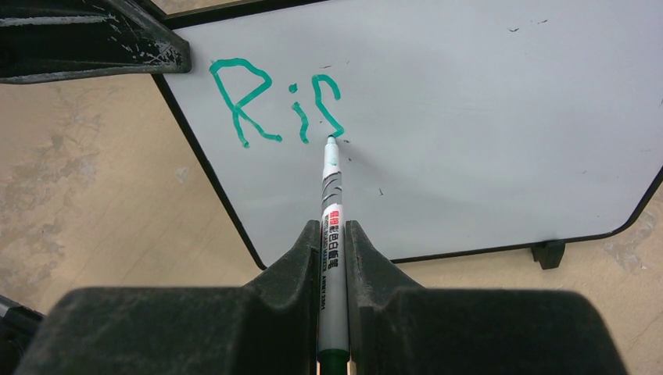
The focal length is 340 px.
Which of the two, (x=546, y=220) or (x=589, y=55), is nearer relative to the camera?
(x=589, y=55)

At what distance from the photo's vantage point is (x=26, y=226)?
36.1 cm

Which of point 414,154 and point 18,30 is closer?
point 18,30

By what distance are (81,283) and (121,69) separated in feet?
0.93

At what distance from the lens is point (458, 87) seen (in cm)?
18.2

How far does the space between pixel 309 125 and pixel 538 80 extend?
126 mm

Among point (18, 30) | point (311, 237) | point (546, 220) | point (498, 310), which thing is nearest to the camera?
point (498, 310)

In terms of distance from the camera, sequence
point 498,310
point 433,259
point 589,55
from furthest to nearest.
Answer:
point 433,259 → point 589,55 → point 498,310

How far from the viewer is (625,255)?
0.29 m

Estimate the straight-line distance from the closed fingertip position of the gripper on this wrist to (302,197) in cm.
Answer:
9.1

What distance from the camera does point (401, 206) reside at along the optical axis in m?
0.24

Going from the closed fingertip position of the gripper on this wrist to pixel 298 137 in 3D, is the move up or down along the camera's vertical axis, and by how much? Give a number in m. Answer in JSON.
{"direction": "up", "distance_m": 0.048}

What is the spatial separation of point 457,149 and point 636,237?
0.21 metres

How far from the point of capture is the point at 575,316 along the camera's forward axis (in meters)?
0.04

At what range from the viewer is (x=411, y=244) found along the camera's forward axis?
0.27 m

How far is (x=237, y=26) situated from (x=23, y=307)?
389 mm

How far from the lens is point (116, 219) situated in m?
0.35

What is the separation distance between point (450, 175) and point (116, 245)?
1.083ft

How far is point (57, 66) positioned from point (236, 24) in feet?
0.27

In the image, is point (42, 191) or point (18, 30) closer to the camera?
point (18, 30)

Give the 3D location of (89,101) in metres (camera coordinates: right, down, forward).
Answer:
(-0.281, -0.104, 0.380)

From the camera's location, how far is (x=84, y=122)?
1.232 feet

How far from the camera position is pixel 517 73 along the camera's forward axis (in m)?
0.18

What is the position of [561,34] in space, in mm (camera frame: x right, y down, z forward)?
(109, -77, 164)

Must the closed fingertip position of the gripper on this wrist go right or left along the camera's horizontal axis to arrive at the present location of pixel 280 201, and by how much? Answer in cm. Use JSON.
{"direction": "left", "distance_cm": 3.9}

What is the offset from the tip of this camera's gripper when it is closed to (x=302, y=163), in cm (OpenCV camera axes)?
(-2.1, -3.4, 6.7)

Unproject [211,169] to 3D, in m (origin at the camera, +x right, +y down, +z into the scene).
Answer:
(-0.082, -0.015, 0.221)
